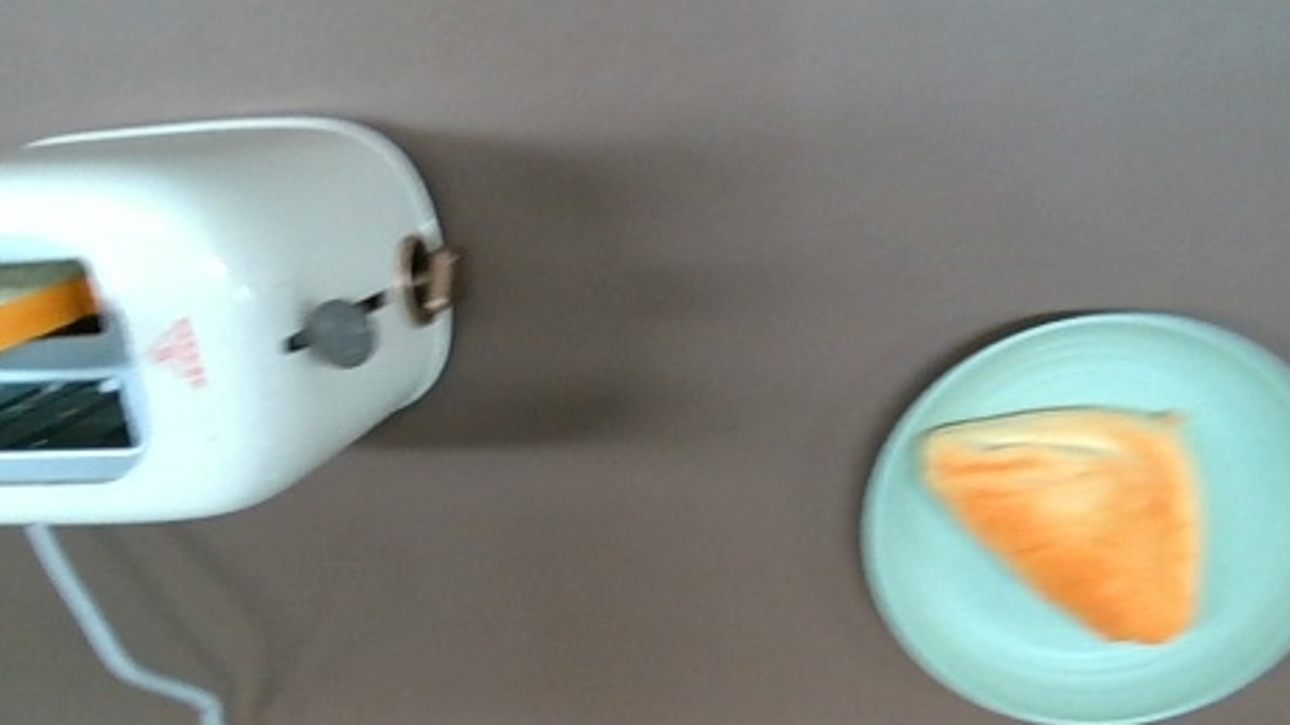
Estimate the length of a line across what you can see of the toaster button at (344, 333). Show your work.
Actual size ≈ 2.3 cm
Edges: (310, 319), (374, 346)
Size in the image = sqrt((374 - 310)^2 + (346 - 319)^2) = 69 px
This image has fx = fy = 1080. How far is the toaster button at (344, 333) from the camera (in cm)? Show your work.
Distance = focal length * actual size / size in the image = 1080 * 2.3 / 69 = 36.0 cm
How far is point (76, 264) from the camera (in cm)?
37.5
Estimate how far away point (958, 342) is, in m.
0.47
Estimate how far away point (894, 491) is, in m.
0.48
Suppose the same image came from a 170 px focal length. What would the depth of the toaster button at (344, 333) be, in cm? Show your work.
Distance = focal length * actual size / size in the image = 170 * 2.3 / 69 = 5.7 cm
